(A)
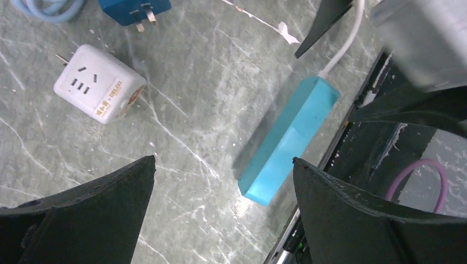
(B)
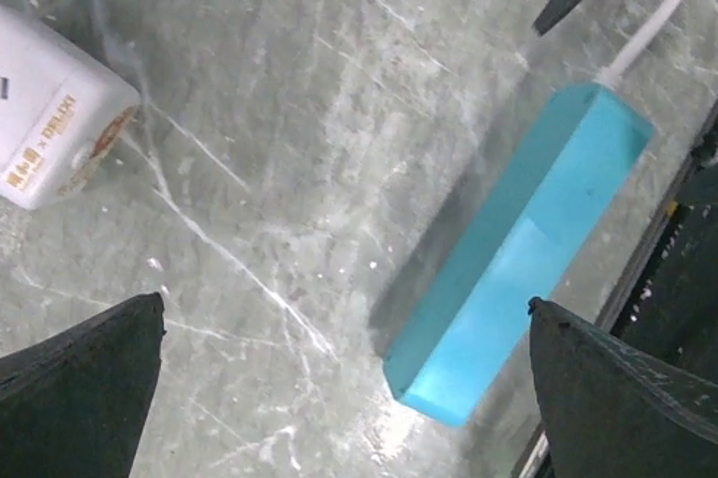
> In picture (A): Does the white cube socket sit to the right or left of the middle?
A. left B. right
A.
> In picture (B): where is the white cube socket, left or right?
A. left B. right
A.
